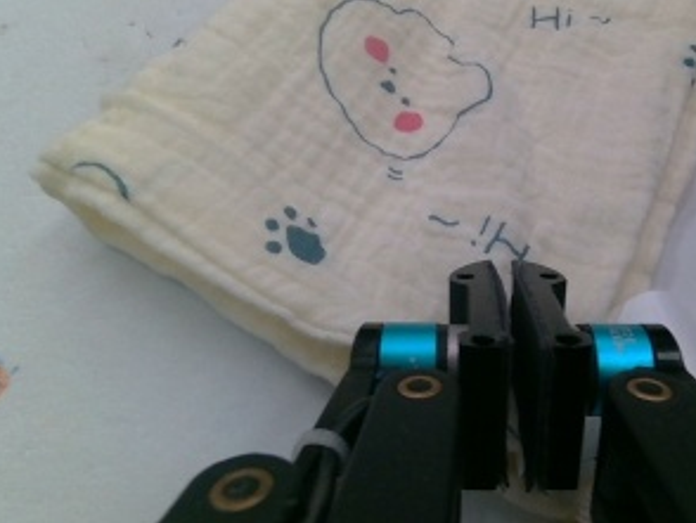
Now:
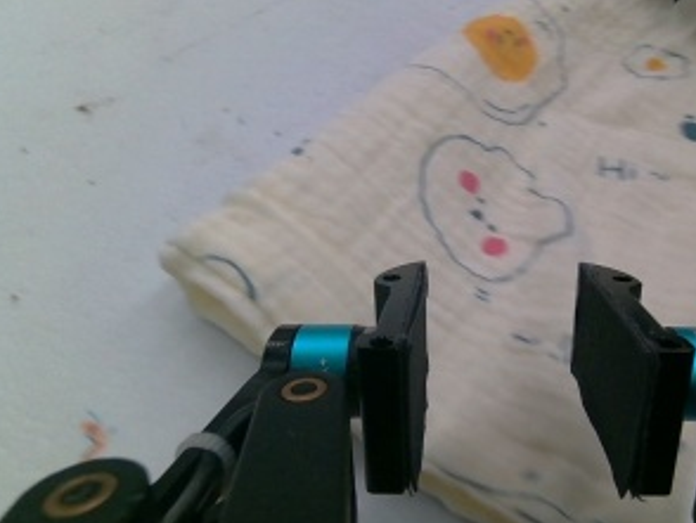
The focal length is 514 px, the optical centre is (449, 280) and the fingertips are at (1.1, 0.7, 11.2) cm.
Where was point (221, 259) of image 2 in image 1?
[89, 163]
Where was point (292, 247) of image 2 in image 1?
[170, 136]
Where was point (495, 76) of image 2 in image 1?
out of view
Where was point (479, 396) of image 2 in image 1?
[393, 283]
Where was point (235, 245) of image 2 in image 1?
[104, 146]
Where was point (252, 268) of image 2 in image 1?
[123, 166]
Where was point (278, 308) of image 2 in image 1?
[157, 203]
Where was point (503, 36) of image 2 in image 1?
out of view
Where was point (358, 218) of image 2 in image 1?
[246, 95]
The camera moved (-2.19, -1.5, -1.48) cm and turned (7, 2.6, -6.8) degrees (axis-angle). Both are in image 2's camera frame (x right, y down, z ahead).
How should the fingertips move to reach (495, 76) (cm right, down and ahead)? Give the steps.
In image 1: out of view, so can't triangulate
Depth by eye: about 21.0 cm
Right of the camera = (x - centre x) * depth / focal length = (495 - 449) * 21.0 / 514 = 1.9 cm
Down from the camera = (y - centre y) * depth / focal length = (76 - 280) * 21.0 / 514 = -8.3 cm
Offset = (right, down, depth) - fingertips = (1.9, -8.3, 21.0) - (1.1, 0.7, 11.2) = (0.8, -9.0, 9.8) cm
Would the fingertips close on that exact spot? no
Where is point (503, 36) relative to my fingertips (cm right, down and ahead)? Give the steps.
In image 1: out of view, so can't triangulate
Depth by eye: about 22.0 cm
Right of the camera = (x - centre x) * depth / focal length = (503 - 449) * 22.0 / 514 = 2.3 cm
Down from the camera = (y - centre y) * depth / focal length = (36 - 280) * 22.0 / 514 = -10.4 cm
Offset = (right, down, depth) - fingertips = (2.3, -10.4, 22.0) - (1.1, 0.7, 11.2) = (1.2, -11.1, 10.8) cm
Would the fingertips close on that exact spot? no
